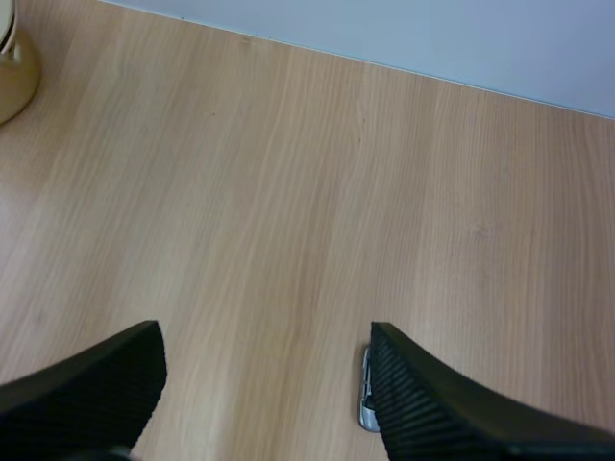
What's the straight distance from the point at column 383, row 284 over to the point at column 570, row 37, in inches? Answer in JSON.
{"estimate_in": 10.9}
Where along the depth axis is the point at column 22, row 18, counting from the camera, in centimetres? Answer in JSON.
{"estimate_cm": 38.2}
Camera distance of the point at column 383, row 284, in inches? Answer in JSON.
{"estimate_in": 13.3}
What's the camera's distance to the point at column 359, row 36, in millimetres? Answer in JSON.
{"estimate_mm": 371}
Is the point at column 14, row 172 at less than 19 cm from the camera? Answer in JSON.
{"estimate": false}
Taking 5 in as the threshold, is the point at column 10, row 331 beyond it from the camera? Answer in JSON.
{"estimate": true}
